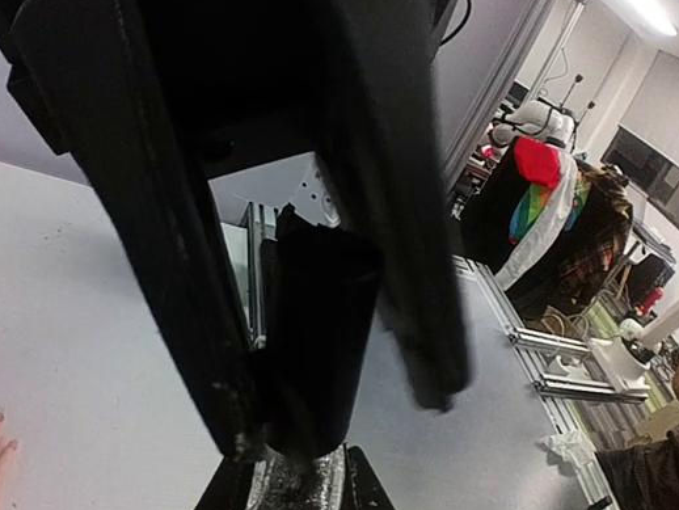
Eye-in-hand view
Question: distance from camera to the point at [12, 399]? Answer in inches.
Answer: ~13.2 in.

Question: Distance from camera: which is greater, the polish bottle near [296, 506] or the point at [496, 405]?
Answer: The point at [496, 405].

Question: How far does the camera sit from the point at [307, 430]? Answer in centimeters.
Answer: ~6.6 cm.

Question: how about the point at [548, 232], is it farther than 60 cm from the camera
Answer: Yes.

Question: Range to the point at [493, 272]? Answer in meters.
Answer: ~1.557 m.

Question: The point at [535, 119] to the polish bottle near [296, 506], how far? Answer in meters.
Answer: ~2.208 m.

